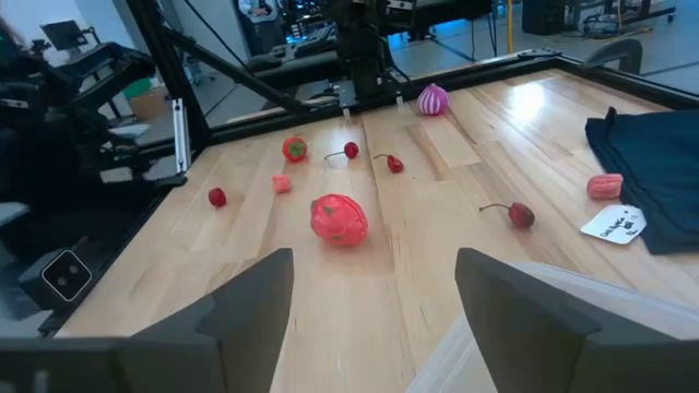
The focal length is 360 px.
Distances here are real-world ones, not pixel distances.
Q: Tell me the distance between pixel (98,21) and pixel (238,197). No need to be exact.
A: around 525 cm
Q: Estimate the true distance between pixel (381,221) and pixel (654,55). No need to be exact.
A: around 376 cm
Q: Depth-wise, which is further back, pixel (158,144) or pixel (238,197)?
A: pixel (158,144)
Q: Pixel (333,173) to pixel (158,144), how far? No need to be exact.
A: around 47 cm
Q: depth from camera for pixel (333,173)
No need to be exact.
A: around 51 cm
Q: What is the depth value of pixel (178,63)? No need to be exact.
A: around 66 cm
Q: Camera distance of pixel (654,55)? No need to be exact.
A: around 290 cm
Q: What's the depth to pixel (381,221)? No need to be exact.
A: around 38 cm
